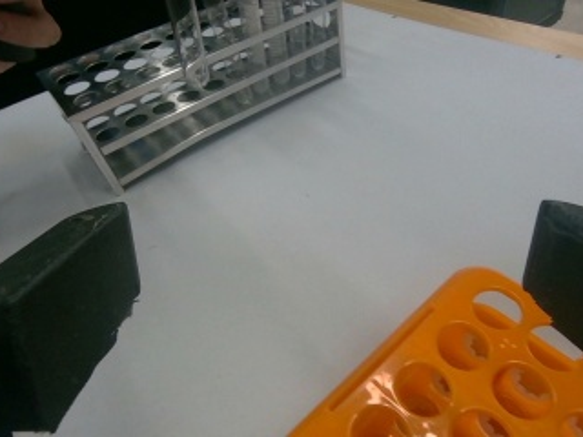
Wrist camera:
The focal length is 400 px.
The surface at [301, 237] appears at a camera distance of 25.7 centimetres.
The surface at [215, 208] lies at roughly 28.9 centimetres from the camera.
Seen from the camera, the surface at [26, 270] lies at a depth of 6.3 centimetres.
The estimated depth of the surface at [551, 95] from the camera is 32.2 centimetres.
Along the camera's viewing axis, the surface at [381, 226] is 25.2 centimetres out.
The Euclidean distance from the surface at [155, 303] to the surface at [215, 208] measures 8.1 centimetres.
